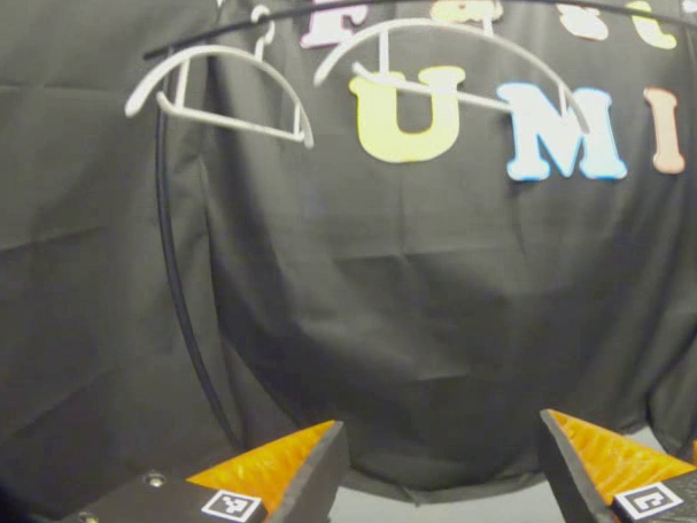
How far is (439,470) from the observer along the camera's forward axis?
3.263 ft

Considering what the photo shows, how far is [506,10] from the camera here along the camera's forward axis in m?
0.826

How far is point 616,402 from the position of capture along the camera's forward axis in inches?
35.37

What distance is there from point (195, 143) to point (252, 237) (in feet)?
1.385

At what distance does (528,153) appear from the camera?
31.78 inches

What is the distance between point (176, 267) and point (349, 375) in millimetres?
616

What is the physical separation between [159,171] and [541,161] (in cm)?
84.2

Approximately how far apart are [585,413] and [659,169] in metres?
0.892

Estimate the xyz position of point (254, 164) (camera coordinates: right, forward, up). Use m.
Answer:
(-0.282, 1.005, 0.306)

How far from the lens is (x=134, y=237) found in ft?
3.009

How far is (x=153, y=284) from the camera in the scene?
961 millimetres

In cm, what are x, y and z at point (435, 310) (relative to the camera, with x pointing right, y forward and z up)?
(21.3, 88.6, -14.2)

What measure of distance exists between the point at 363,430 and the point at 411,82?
1.171 metres

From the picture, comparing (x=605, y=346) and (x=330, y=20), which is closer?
(x=605, y=346)

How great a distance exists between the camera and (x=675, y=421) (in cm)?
81.2

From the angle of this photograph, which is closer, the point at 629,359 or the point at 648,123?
the point at 648,123

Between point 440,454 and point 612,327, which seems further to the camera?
point 440,454

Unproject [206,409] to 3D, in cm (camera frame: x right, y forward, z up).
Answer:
(-47.2, 101.6, -52.3)

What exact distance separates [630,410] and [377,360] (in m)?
0.933

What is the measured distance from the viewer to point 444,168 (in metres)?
0.876

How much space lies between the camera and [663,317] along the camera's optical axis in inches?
32.08
